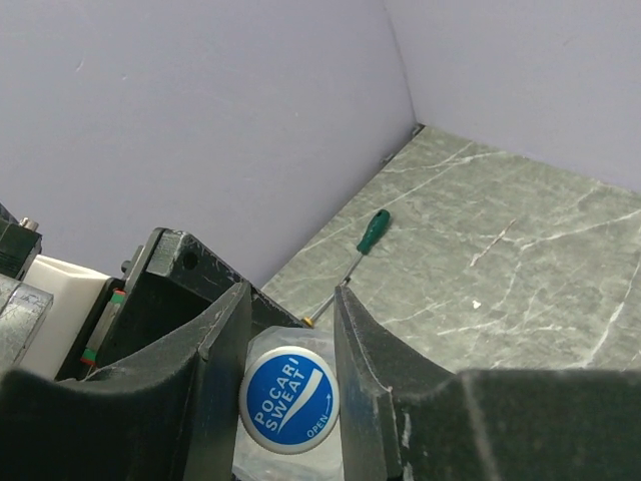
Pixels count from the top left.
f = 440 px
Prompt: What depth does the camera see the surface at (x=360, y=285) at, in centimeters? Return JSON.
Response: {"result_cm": 72}

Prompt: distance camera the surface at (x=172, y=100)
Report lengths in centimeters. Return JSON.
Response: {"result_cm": 60}

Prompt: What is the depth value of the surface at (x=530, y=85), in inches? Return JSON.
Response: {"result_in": 25}

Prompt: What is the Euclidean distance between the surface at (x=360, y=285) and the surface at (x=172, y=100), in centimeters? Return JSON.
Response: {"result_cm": 40}

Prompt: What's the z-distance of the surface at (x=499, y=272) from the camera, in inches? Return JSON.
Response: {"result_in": 25}

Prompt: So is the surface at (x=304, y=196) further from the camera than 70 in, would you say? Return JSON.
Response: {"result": false}

